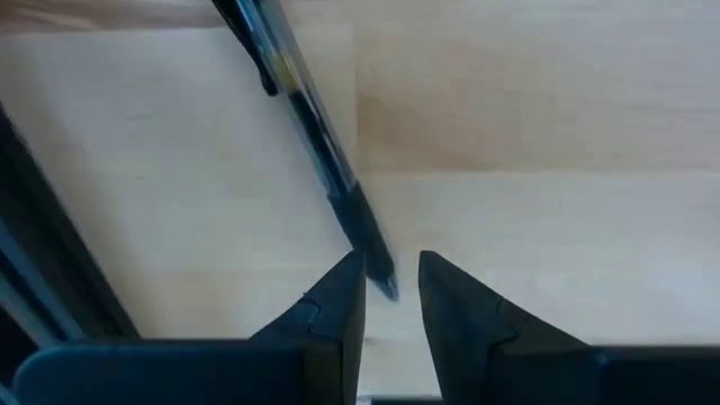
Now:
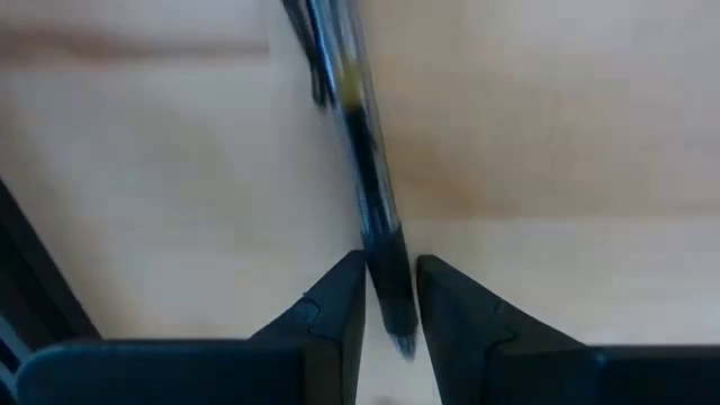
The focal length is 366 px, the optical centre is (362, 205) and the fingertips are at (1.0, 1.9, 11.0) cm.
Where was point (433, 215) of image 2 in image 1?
[404, 168]
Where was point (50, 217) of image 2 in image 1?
[68, 170]
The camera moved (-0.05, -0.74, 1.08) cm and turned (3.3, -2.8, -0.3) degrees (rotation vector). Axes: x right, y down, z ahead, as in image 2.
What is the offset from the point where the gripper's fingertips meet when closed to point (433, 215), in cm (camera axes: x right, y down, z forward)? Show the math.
In image 1: (404, 168)
Lens distortion: small
Corrected for the turn = (404, 168) rotated by (-3.3, 2.8, 0.3) degrees = (422, 189)
Shift in y = 189 − 215 = -26 px
Pixels from centre = 189 − 205 = -16 px
Depth = (focal length × move down − pixels from centre × move ahead) ÷ shift = (366 × (-0.74) − (-16) × 1.08) ÷ (-26) = (-270.84 − (-17.28)) ÷ (-26) = -253.56 ÷ (-26) = 9.8 cm
Right of the camera = (x − centre x) × depth ÷ focal length = (433 − 362) × 9.8 ÷ 366 = 1.9 cm
Down from the camera = (y − centre y) × depth ÷ focal length = (215 − 205) × 9.8 ÷ 366 = 0.3 cm
Offset = (right, down, depth) − fingertips = (1.9, 0.3, 9.8) − (1.0, 1.9, 11.0) = (0.9, -1.6, -1.2) cm
Would closing now pinch that exact spot? no
